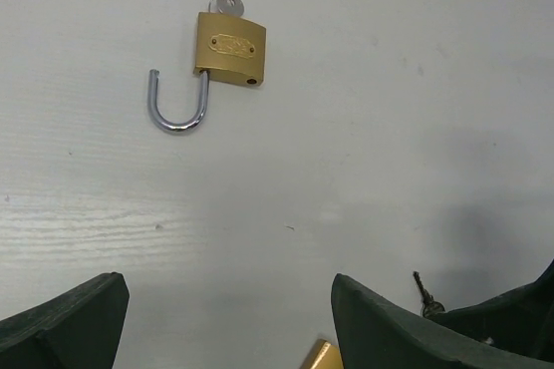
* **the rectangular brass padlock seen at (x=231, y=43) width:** 47 mm
